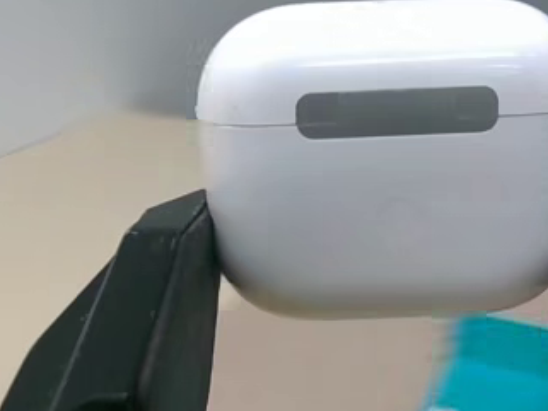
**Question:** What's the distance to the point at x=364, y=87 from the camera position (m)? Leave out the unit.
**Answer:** 0.079

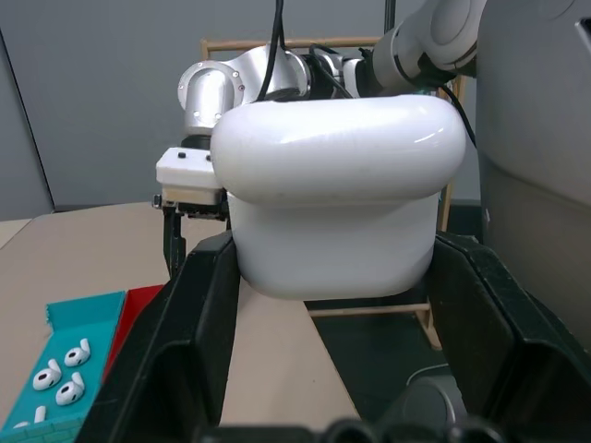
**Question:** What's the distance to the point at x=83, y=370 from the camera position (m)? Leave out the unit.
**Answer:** 0.298

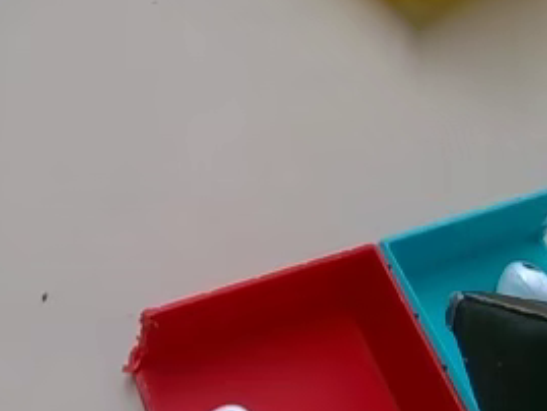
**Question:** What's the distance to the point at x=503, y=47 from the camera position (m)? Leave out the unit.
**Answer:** 0.322

